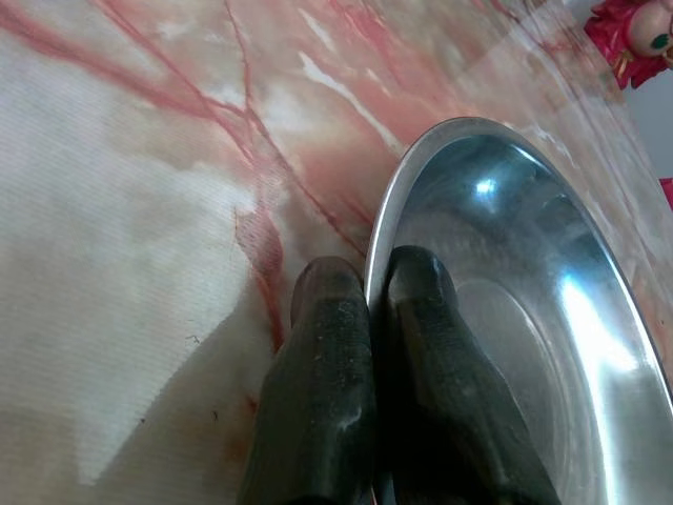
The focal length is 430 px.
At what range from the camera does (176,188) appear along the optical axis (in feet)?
0.376

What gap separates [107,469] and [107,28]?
0.117m

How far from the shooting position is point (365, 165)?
172 millimetres

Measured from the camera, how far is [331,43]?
7.64 inches

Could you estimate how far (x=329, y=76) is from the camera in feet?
0.601

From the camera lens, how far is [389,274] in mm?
96

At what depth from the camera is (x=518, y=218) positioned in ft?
0.625

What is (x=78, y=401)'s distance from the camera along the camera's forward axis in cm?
8.2

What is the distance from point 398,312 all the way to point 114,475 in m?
0.063

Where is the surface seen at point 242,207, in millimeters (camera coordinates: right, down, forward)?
(-29, -14, 126)

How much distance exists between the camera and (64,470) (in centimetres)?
7.7

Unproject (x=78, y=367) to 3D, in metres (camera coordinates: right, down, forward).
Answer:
(-0.053, 0.023, 0.084)

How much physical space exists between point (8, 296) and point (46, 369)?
1.6cm

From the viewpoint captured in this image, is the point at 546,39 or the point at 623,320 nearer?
the point at 623,320

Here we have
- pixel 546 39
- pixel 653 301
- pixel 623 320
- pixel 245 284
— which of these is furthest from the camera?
pixel 546 39

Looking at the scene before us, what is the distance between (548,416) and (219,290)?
0.154m

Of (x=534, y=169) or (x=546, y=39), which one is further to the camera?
(x=546, y=39)

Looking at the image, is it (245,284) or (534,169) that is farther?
(534,169)

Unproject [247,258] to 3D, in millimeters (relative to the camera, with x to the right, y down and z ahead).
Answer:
(-26, 1, 120)

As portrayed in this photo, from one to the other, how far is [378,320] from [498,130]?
0.106 metres

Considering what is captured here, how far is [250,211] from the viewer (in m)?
0.127

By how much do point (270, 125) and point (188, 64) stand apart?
0.032 meters

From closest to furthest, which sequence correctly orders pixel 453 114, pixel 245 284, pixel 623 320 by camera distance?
pixel 245 284 → pixel 623 320 → pixel 453 114
